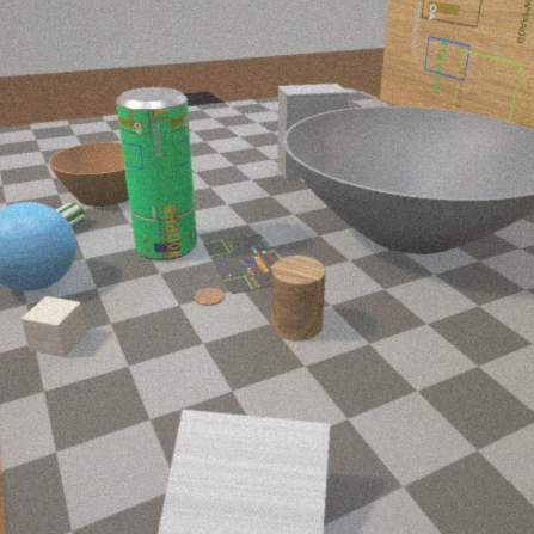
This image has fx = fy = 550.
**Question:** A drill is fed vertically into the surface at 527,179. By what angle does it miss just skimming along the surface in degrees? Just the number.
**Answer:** 40

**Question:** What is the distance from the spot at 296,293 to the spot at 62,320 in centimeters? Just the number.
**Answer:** 14.9

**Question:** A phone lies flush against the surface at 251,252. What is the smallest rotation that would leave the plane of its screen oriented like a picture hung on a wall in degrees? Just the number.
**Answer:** 90

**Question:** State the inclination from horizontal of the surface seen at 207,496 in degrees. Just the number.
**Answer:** 31

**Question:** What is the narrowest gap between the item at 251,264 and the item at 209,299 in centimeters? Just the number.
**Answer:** 0.6

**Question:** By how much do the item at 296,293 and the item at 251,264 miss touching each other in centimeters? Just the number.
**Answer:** 3.6

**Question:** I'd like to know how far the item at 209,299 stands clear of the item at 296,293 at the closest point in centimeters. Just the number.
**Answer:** 4.5

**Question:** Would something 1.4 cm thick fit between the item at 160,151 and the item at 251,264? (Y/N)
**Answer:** N

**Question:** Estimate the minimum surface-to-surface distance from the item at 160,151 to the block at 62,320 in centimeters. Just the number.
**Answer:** 10.0

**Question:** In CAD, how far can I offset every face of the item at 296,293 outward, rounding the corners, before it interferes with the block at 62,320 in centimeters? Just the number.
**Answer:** 12.7

